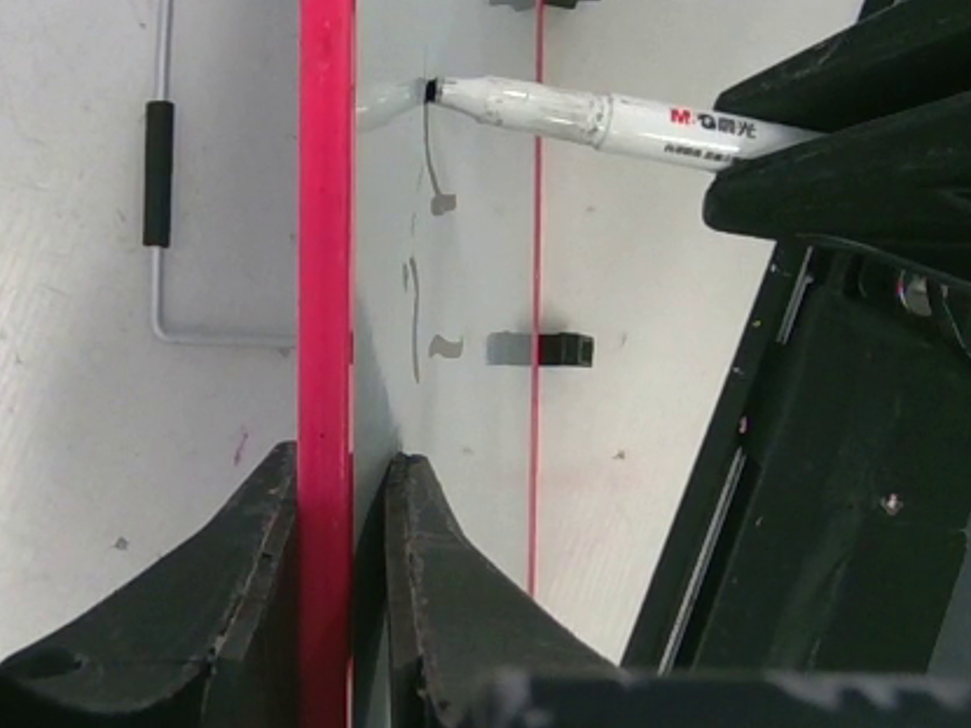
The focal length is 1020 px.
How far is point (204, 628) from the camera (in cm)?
8.3
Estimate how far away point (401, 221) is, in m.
0.151
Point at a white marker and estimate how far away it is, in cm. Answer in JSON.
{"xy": [677, 134], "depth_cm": 17.0}
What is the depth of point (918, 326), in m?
0.488
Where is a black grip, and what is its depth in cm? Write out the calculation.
Position in the image: (160, 115)
Edges: (157, 247), (160, 101)
Apparent size = sqrt((160 - 157)^2 + (247 - 101)^2) = 146 px
Actual size: about 5.3 cm
Distance = focal length * actual size / apparent size = 1020 * 5.3 / 146 = 37.0 cm
